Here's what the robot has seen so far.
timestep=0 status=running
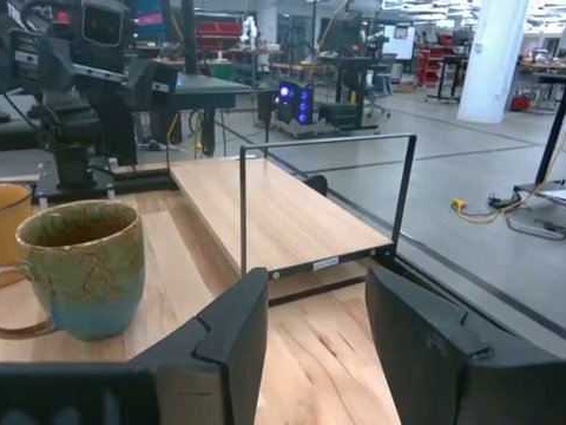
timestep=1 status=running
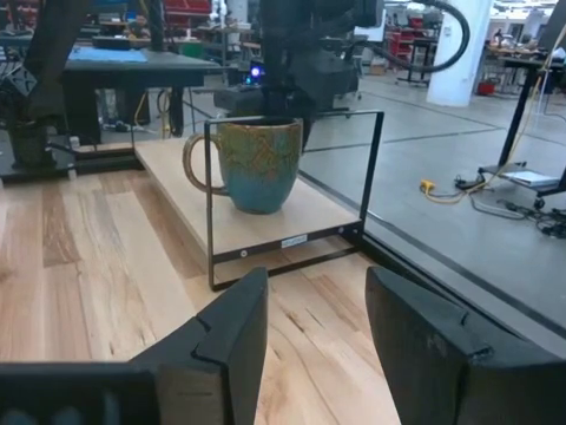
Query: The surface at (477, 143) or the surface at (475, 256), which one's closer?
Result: surface at (475, 256)
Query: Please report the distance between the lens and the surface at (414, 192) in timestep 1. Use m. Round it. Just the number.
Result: 3.1
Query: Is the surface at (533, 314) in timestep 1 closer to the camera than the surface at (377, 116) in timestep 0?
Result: yes
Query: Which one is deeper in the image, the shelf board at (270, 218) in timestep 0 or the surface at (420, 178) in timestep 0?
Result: surface at (420, 178) in timestep 0
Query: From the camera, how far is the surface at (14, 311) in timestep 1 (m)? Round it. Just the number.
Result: 0.4
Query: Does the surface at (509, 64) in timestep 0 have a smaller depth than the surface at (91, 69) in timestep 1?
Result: no
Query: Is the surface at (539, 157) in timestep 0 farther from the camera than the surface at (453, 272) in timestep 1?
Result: yes
